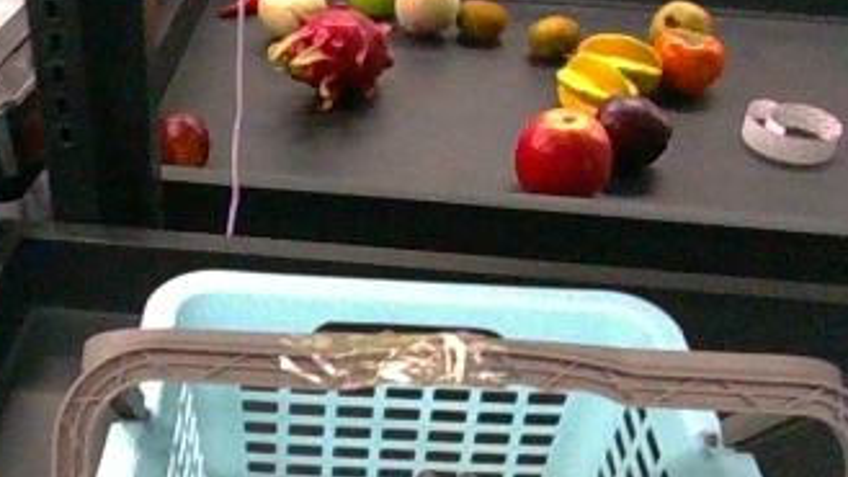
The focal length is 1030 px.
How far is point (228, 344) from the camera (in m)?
0.35
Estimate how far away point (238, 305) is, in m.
0.58
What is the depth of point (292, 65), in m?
1.14
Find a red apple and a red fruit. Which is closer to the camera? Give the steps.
Red apple: at (565, 150), depth: about 102.9 cm
Red fruit: at (336, 55), depth: about 116.5 cm
Compare the depths: 102.9 < 116.5
Closer: red apple
